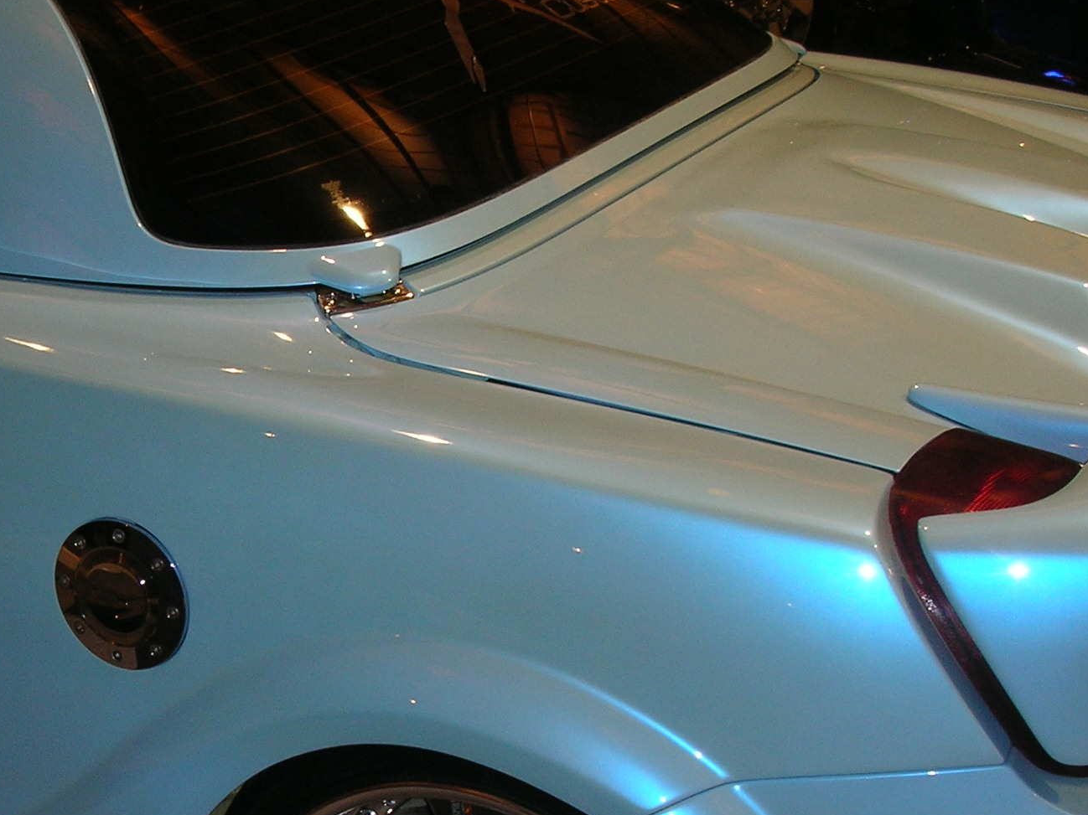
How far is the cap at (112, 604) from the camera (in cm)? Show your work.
Endpoints: (120, 521), (121, 668)
True size ≈ 14.4 cm
Apparent size = √((121 − 120)² + (668 − 521)²) = 147 px
Focal length ≈ 2200 px
Depth = focal length × true size ÷ apparent size = 2200 × 14.4 ÷ 147 = 215.5 cm
